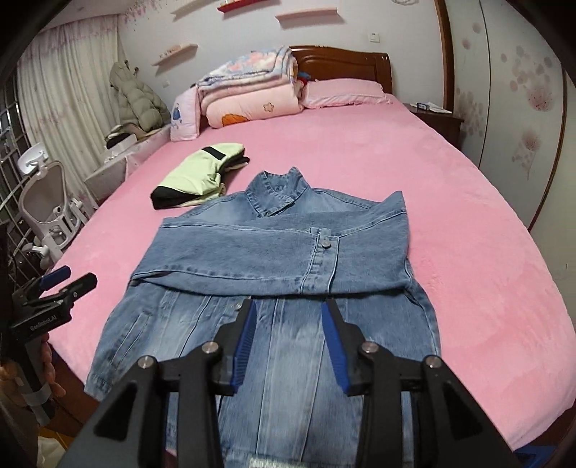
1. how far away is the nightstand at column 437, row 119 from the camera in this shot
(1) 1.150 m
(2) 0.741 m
1
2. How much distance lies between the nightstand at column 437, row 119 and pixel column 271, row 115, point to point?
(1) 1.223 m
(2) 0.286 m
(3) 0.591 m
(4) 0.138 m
1
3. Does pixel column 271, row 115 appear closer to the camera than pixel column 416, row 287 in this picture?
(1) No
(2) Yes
1
